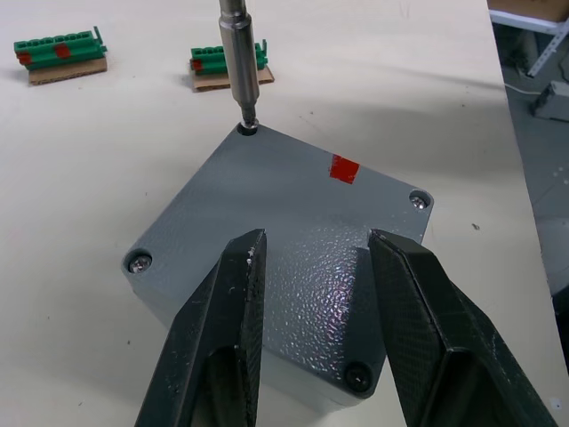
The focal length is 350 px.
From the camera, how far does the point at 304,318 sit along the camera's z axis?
0.09 m

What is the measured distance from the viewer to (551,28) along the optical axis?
113.0cm

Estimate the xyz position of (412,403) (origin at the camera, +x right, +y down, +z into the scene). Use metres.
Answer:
(0.025, 0.037, 0.069)

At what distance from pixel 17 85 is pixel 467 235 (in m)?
0.26

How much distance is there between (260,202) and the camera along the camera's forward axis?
4.47 inches

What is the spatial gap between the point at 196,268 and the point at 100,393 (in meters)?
0.06

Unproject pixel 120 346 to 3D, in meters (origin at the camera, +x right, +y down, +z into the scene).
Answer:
(-0.059, 0.048, 0.124)

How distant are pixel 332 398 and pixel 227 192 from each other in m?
0.07

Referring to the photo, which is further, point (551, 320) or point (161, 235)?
point (551, 320)

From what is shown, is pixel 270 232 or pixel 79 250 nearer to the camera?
pixel 270 232

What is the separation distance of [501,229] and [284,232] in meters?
0.12

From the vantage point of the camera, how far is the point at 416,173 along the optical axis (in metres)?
0.18

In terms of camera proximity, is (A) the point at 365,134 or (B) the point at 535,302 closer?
(B) the point at 535,302

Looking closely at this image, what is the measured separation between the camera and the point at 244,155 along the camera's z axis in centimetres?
12.3

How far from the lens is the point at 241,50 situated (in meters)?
0.10

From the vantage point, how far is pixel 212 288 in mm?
69

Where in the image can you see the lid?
(268, 223)

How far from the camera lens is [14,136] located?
0.582 feet
